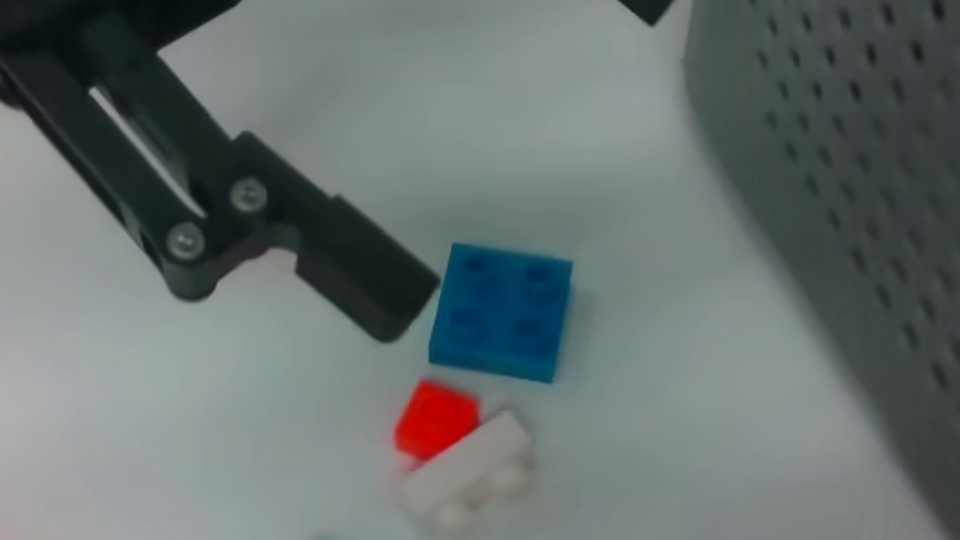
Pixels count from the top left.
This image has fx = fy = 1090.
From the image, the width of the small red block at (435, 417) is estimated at 1.5 cm.
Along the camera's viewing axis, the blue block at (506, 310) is 26.9 cm out.
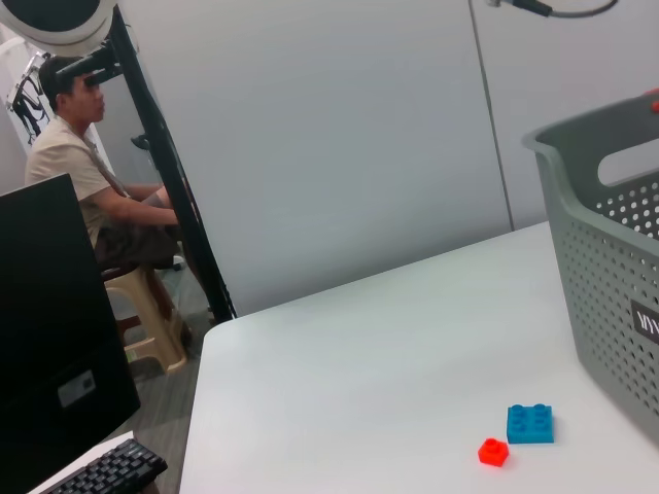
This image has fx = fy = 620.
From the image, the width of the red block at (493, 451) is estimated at 2.0 cm.
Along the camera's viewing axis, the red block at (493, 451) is 43.3 cm out.
